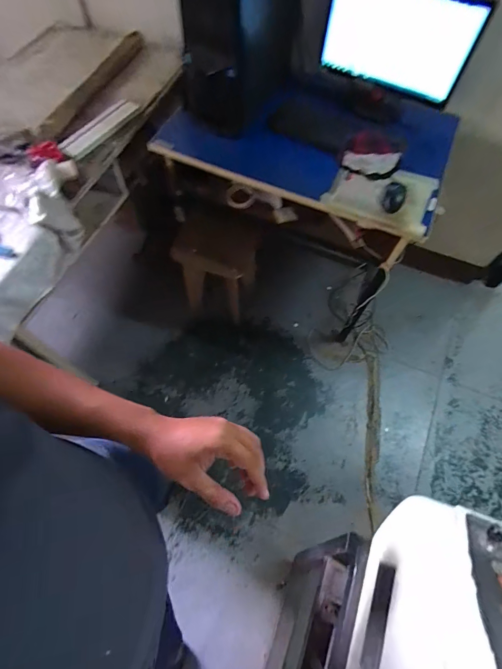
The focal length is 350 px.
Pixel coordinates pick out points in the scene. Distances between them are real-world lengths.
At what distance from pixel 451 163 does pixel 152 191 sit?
1.193m

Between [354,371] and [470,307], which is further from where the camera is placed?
[470,307]

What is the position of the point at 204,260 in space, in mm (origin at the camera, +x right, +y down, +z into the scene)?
(-182, -291, 1386)

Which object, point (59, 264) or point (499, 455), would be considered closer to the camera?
point (59, 264)

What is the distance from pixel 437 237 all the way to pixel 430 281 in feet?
0.979

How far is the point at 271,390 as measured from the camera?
5.352 feet

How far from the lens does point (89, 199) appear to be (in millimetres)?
1190

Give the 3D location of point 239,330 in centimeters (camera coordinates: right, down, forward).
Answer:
(-5.9, -2.0, 175.0)

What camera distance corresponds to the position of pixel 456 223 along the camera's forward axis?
1.655 m

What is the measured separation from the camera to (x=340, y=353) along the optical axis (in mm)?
1742

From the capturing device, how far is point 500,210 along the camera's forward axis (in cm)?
154.0

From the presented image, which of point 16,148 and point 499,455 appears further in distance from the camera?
point 499,455

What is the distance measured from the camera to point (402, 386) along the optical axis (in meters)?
1.676

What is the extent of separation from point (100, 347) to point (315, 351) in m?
1.144

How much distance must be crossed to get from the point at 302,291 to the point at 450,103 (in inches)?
38.97

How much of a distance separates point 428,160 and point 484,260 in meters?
0.934

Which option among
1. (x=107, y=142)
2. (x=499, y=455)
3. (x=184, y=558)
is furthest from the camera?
(x=499, y=455)

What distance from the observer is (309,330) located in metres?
1.792

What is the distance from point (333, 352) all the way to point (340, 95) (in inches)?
41.84

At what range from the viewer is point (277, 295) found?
1.923 m

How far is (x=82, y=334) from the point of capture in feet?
6.159

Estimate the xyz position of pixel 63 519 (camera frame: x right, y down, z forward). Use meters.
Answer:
(-0.180, 0.179, 0.339)

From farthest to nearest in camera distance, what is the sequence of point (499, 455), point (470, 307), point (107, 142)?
point (470, 307), point (499, 455), point (107, 142)
